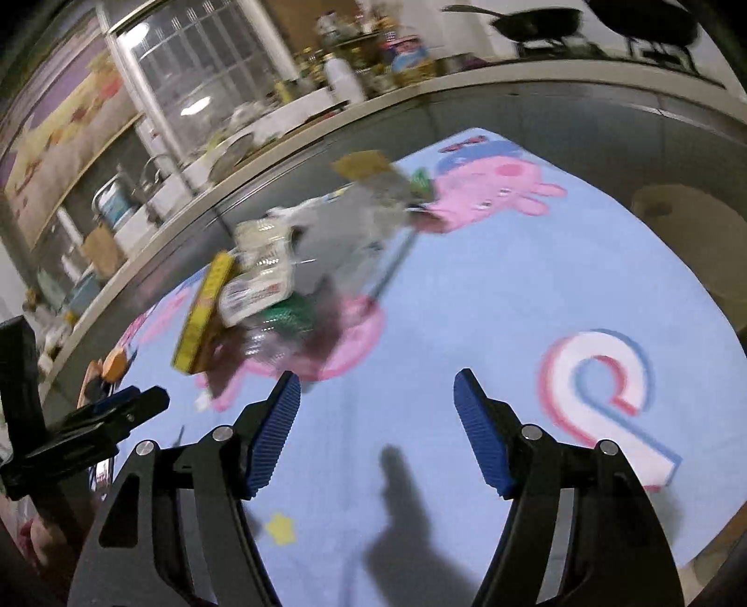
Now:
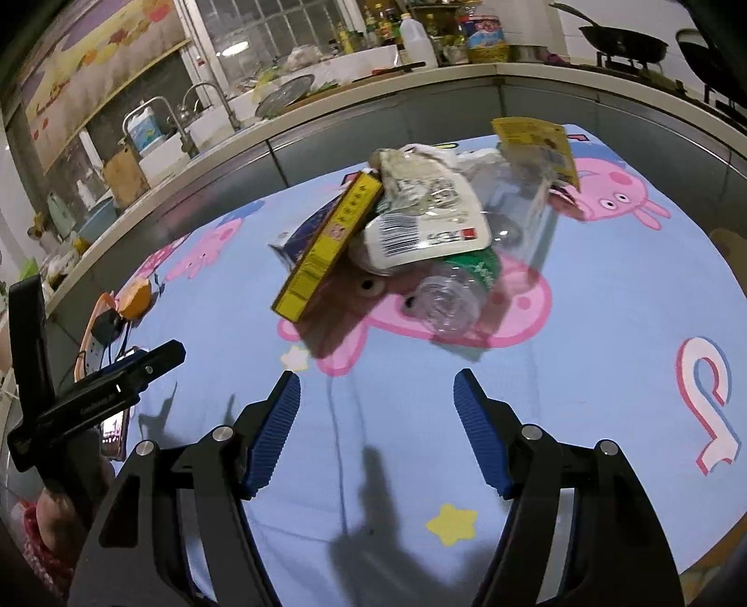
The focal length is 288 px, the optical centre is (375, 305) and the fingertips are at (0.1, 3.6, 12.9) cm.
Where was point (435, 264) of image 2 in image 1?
[262, 317]
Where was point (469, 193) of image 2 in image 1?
[283, 251]
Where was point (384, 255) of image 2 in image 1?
[230, 315]
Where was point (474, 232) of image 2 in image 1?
[277, 286]
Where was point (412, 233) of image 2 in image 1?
[243, 295]
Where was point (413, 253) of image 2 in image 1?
[244, 311]
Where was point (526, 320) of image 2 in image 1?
[352, 350]
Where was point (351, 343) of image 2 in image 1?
[232, 386]
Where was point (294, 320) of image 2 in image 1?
[194, 372]
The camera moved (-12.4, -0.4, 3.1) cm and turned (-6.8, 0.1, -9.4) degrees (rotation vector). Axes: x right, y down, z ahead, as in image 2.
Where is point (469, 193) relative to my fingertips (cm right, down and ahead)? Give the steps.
Match in image 1: (283, 251)
Lens distortion: too large to triangulate
Estimated depth: about 17.7 cm
Right of the camera: about 6.4 cm
Down from the camera: about -7.6 cm
From the fingertips = (right, down, depth) - fingertips = (6.4, -7.6, 17.7) - (0.1, 3.6, 12.9) = (6.3, -11.2, 4.8) cm
Is that point where the fingertips would close? no
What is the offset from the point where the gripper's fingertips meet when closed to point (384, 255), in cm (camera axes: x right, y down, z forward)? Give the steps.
Match in image 1: (230, 315)
Lens distortion: too large to triangulate
Estimated depth: about 18.3 cm
Right of the camera = (x - centre x) * depth / focal length = (384 - 375) * 18.3 / 288 = 0.6 cm
Down from the camera = (y - centre y) * depth / focal length = (255 - 305) * 18.3 / 288 = -3.2 cm
From the fingertips = (right, down, depth) - fingertips = (0.6, -3.2, 18.3) - (0.1, 3.6, 12.9) = (0.5, -6.8, 5.4) cm
Is that point where the fingertips would close? no
